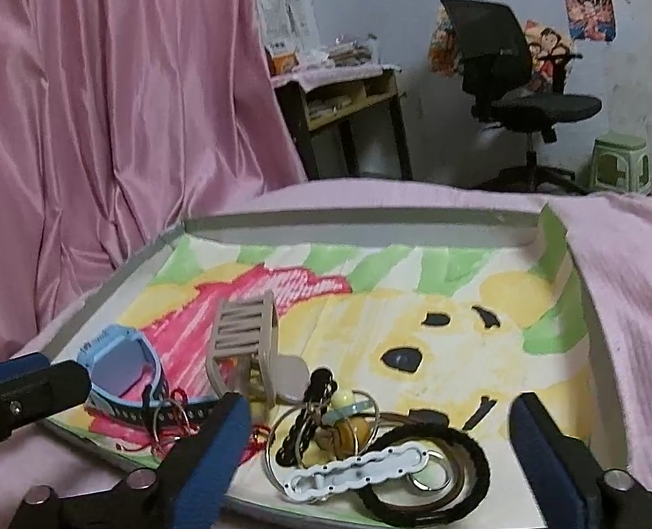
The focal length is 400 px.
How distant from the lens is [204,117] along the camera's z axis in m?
0.936

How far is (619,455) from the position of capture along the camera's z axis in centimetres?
10.4

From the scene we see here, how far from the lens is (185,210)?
2.629ft

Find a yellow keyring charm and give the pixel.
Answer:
(345,433)

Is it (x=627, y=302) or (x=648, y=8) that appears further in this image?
(x=648, y=8)

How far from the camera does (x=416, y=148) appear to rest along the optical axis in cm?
201.0

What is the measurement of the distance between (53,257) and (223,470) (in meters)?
0.596

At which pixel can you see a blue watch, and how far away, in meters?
(125, 375), 0.216 meters

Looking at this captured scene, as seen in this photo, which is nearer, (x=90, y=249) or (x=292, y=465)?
(x=292, y=465)

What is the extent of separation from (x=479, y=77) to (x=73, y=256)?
1470 mm

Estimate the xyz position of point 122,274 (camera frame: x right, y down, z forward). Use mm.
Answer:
(-185, 6, 325)

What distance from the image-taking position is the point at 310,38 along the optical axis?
183.8cm

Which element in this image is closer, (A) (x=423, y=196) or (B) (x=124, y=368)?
(B) (x=124, y=368)

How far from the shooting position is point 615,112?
1465mm

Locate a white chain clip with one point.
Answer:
[357, 475]

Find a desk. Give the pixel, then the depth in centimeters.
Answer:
[348,105], 131.5 centimeters

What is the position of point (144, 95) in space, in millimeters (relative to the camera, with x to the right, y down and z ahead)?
(-457, -419, 842)

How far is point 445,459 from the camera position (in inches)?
5.88

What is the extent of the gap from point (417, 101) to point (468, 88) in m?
0.476

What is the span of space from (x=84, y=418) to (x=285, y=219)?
0.239 meters

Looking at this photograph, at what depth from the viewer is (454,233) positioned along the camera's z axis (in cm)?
30.8
